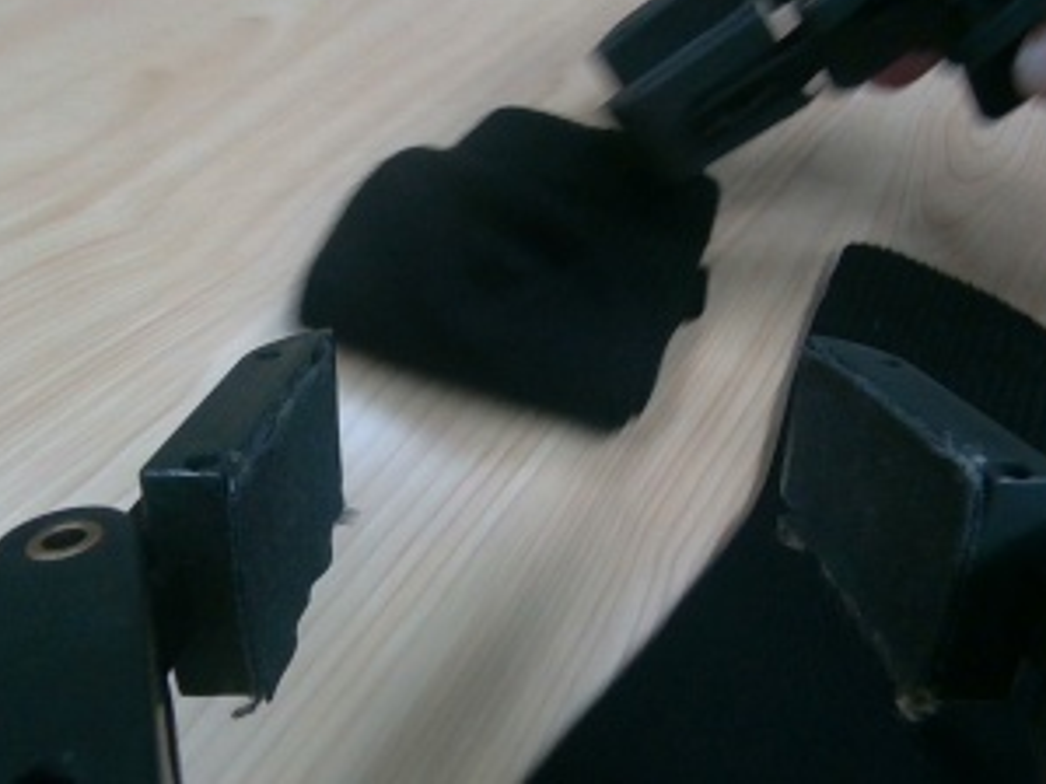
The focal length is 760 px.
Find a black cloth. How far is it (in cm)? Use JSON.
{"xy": [509, 274], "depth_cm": 19.5}
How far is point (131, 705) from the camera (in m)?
0.050
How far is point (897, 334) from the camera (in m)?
0.206
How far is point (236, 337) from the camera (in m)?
0.191
